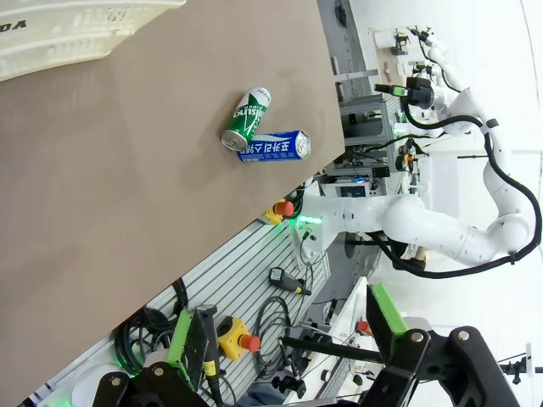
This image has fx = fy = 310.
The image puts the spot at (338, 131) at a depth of 999 mm.
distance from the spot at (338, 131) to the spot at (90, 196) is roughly 843 mm
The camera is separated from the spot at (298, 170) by 775 mm.
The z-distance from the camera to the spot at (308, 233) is 1004 mm.
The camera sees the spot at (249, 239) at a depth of 819 mm.
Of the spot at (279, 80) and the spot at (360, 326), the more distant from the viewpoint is the spot at (360, 326).
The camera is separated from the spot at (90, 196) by 337 mm.
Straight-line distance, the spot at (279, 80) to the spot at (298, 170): 229 mm.
